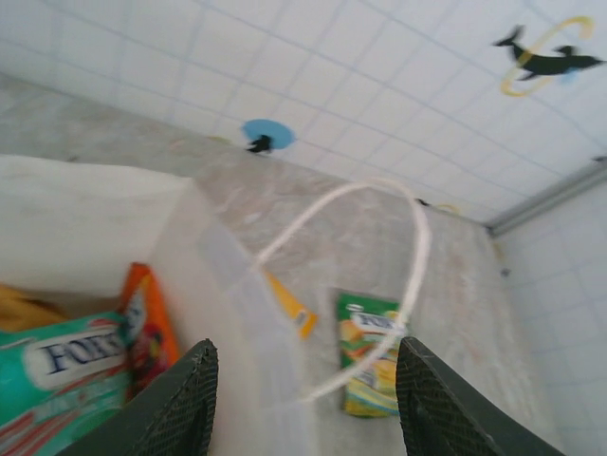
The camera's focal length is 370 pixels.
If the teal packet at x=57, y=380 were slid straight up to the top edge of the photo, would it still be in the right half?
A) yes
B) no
B) no
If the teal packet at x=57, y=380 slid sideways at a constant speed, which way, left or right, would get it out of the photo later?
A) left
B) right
B) right
